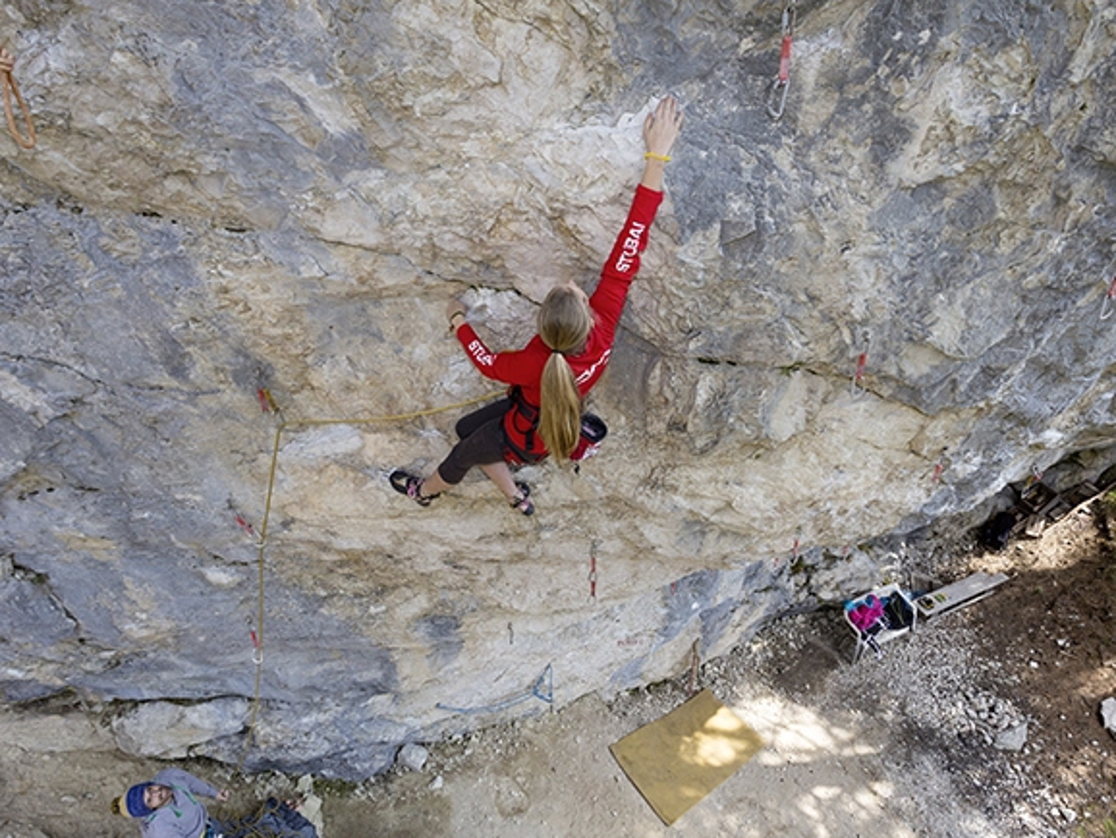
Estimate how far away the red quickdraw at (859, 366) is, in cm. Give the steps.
Opposite edges: (868, 329), (853, 395)
True size ≈ 32.6 cm
Apparent size = √((868 - 853)² + (395 - 329)²) = 68 px
Focal length ≈ 700 px
Distance = focal length · true size / apparent size = 700 · 32.6 / 68 = 335.6 cm
